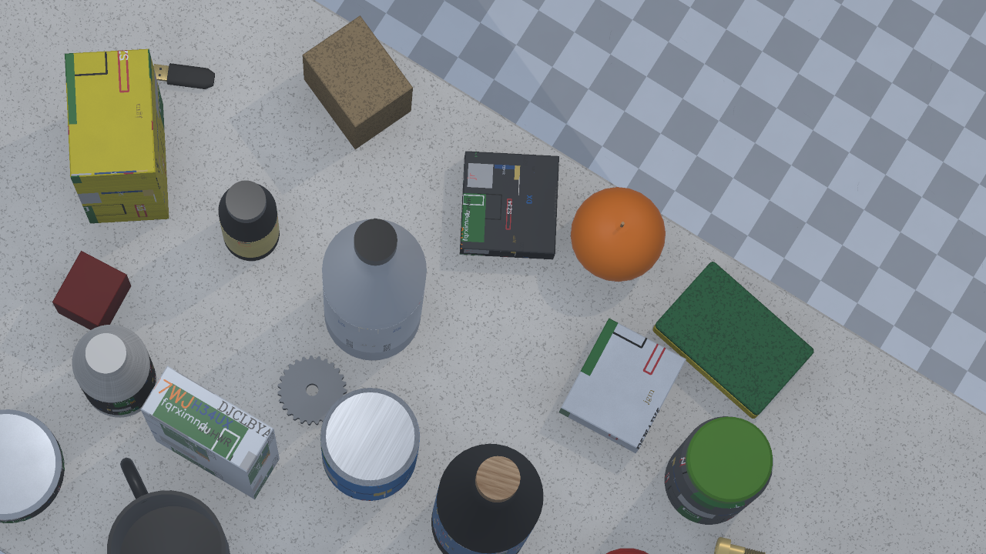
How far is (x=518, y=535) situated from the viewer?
2.191m

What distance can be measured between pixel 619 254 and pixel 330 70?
26.4 centimetres

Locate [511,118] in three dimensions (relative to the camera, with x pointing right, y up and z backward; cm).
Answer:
(2.1, 17.6, -340.1)

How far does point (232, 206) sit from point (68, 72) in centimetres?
15.7

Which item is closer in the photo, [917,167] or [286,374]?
[286,374]

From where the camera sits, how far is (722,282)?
240.2 cm

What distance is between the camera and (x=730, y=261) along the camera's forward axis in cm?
243.2

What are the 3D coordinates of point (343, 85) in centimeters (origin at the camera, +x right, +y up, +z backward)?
(-11.5, 14.7, -236.1)

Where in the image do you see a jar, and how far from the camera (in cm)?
(719,470), 225.3 cm

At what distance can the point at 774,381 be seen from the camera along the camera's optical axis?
2389mm

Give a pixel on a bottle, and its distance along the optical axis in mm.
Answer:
(249, 221), 2295 mm

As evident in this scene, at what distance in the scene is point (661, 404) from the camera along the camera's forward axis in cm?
238.0

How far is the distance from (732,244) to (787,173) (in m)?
0.102

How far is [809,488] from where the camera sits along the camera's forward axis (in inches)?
94.58

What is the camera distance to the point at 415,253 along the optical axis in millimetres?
2216

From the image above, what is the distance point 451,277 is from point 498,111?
100.0cm

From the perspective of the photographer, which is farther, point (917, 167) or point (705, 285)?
point (917, 167)

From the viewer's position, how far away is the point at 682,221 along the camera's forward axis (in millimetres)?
3389
